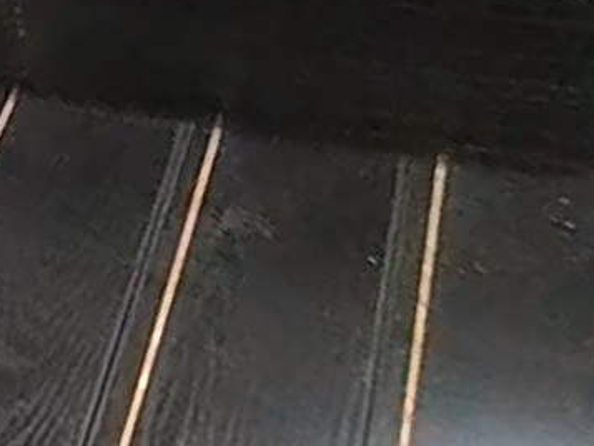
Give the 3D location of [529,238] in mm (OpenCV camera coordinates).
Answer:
(167, 12, 778)

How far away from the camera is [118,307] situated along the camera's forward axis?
732 mm

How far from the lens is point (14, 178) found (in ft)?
2.62

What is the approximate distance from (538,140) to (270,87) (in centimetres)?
20.8

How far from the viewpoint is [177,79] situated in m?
0.84

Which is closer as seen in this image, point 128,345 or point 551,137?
point 128,345

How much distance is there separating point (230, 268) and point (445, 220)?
0.537 feet

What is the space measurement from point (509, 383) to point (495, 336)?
3.6 centimetres

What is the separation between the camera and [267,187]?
81.0 cm

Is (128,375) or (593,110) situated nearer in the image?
(128,375)

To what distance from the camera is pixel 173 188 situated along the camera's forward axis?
0.80 meters

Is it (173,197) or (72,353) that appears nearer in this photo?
(72,353)

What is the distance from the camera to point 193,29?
2.667ft

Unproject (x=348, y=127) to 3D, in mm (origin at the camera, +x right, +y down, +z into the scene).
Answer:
(39, -75, 842)

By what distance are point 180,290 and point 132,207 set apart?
8.6 centimetres

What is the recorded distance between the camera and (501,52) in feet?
2.57

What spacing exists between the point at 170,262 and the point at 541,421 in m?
0.28

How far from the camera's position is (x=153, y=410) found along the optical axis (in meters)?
0.69

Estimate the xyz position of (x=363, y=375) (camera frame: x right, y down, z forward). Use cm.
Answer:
(4.5, 10.4, 71.2)

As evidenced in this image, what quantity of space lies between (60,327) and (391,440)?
0.24 meters

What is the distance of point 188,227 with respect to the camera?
780 mm
